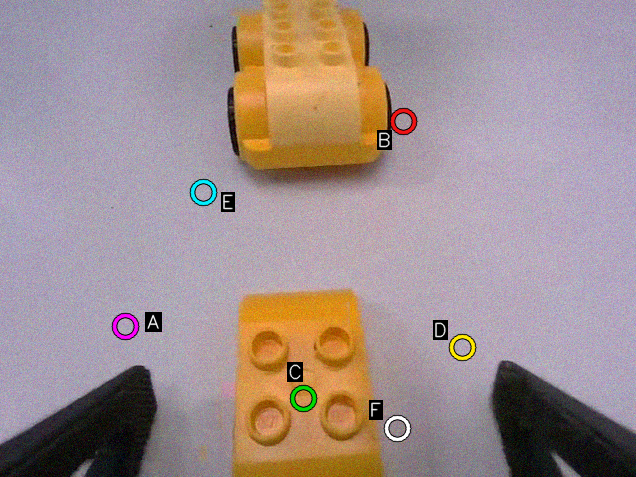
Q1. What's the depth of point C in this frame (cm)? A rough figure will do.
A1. approximately 9 cm

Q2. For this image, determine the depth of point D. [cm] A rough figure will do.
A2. approximately 12 cm

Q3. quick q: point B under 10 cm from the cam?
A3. nope

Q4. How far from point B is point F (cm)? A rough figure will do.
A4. approximately 13 cm

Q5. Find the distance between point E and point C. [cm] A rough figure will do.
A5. approximately 9 cm

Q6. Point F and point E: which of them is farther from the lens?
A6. point E

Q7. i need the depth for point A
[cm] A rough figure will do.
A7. approximately 12 cm

